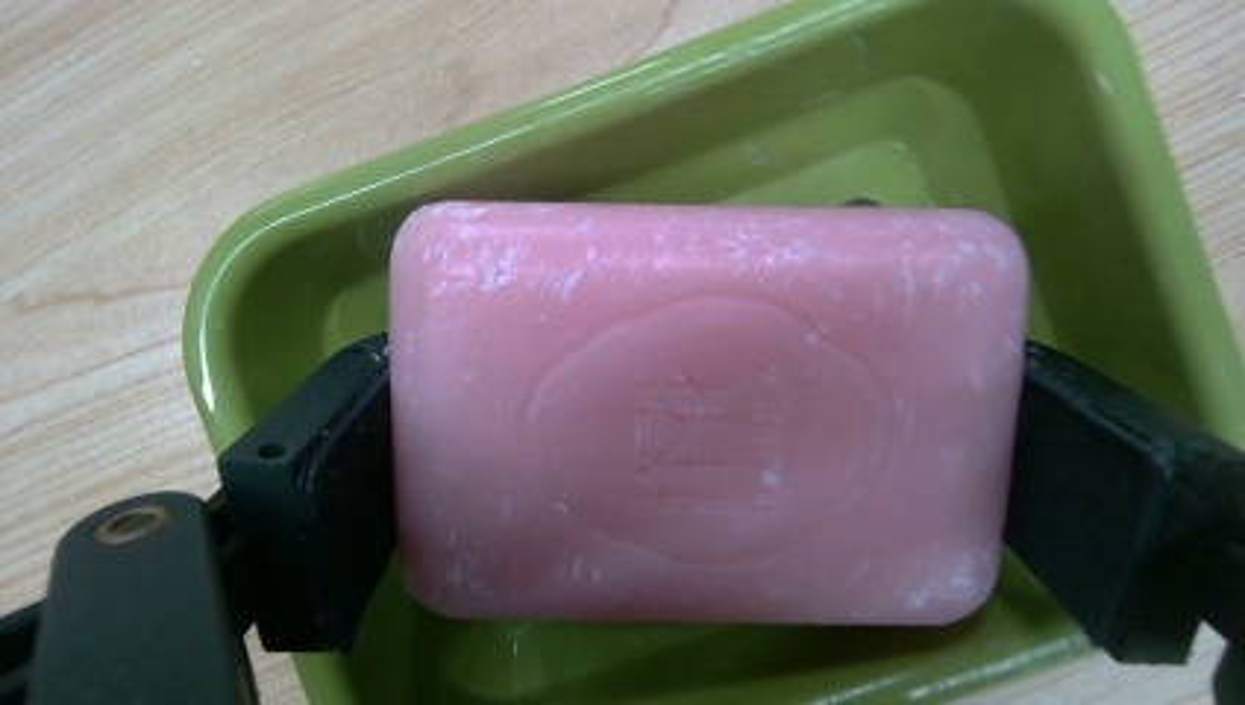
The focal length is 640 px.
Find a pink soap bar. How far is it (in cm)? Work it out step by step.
Position in the image: (706, 386)
Opposite edges: (395, 409), (1015, 418)
Apparent span = √((1015 − 395)² + (418 − 409)²) = 620 px
True span ≈ 7.0 cm
Distance from the camera = focal length × true span ÷ apparent span = 640 × 7.0 ÷ 620 = 7.2 cm
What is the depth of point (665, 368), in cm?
6.8
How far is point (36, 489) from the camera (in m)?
0.122
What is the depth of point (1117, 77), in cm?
7.5
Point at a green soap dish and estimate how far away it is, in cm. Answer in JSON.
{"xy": [905, 104], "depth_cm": 9.6}
